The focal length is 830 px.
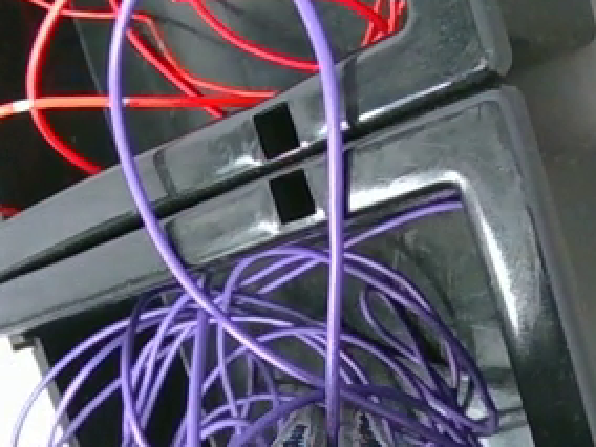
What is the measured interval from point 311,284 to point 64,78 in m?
0.100

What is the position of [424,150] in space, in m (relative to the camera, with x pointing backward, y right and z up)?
(-0.104, 0.016, 0.009)

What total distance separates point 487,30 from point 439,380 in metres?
0.110

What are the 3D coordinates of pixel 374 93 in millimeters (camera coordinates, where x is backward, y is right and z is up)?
(-108, 10, 17)

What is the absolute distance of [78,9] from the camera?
9.94 inches

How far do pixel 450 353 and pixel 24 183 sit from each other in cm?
12.4

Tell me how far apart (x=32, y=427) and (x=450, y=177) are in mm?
255

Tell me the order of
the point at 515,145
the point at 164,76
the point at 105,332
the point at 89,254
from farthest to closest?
the point at 164,76
the point at 105,332
the point at 89,254
the point at 515,145

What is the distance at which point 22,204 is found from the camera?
227 mm

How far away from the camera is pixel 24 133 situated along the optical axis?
0.768ft

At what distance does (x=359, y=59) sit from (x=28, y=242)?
8.1 centimetres

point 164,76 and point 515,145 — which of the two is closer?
point 515,145

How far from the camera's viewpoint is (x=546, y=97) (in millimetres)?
174

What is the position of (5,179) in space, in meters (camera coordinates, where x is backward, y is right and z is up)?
(-0.226, -0.077, 0.011)

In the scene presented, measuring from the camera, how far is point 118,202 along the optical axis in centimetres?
14.2

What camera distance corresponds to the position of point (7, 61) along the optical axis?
237 mm

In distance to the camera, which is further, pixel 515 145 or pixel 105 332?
pixel 105 332

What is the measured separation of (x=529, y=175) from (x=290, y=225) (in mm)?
37

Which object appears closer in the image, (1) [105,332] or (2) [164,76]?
(1) [105,332]

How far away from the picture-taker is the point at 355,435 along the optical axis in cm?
12.1

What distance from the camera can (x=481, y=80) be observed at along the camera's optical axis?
10.0 centimetres

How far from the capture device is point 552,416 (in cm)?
9.9

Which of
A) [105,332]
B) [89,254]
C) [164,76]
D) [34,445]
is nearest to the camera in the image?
[89,254]
